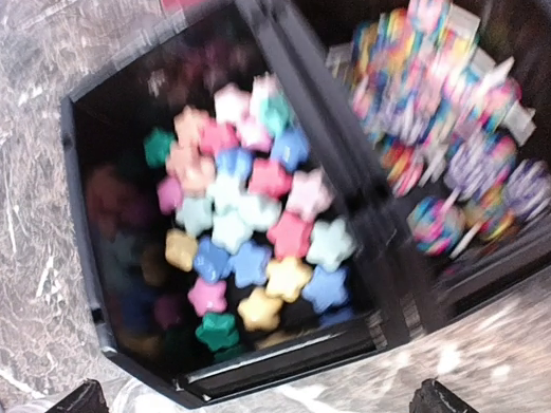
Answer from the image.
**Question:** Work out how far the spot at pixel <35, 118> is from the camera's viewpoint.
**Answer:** Close to 295 millimetres.

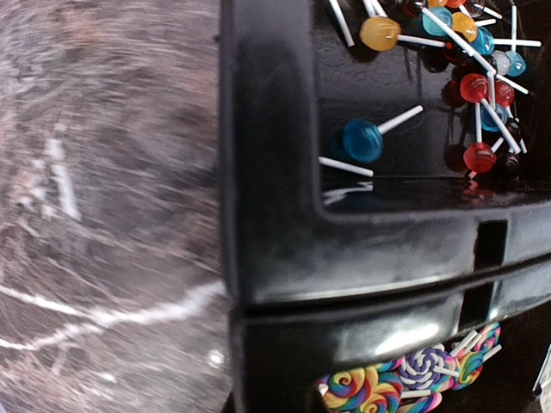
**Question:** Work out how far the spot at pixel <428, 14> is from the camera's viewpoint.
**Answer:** Close to 97 millimetres.

